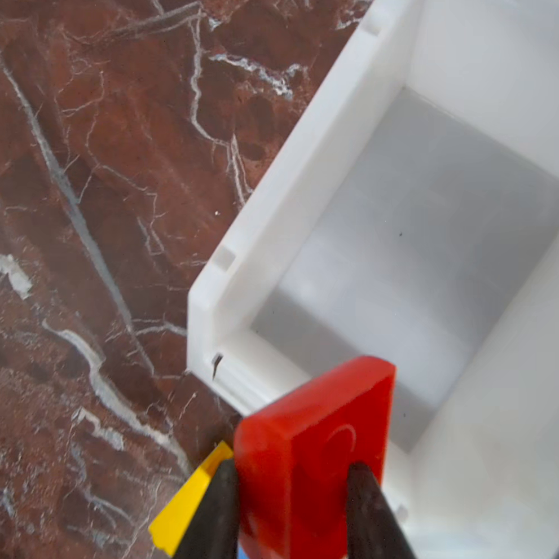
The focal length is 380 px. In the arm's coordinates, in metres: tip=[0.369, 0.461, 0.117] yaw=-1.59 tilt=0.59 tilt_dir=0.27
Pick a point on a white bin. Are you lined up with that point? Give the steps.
White bin: at (522, 206)
Where the gripper would land: (292, 475)
Offset right in the image: about 0.092 m
Offset up in the image: about 0.084 m
Image right, in the arm's axes = (cos(yaw), sin(yaw)) = (cos(-1.59), sin(-1.59)) = (-0.019, -1.000)
Image up, in the arm's axes = (-sin(yaw), cos(yaw)) = (1.000, -0.019)
Move = offset right * image right + offset up * image up = 0.092 * (-0.019, -1.000) + 0.084 * (1.000, -0.019) = (0.082, -0.094) m
New position = tip + move = (0.369, 0.461) + (0.082, -0.094) = (0.451, 0.367) m
Length of the move = sqrt(0.082^2 + (-0.094)^2) = 0.125 m
Lined up (within 0.02 m)? 0.125 >= 0.02, so no
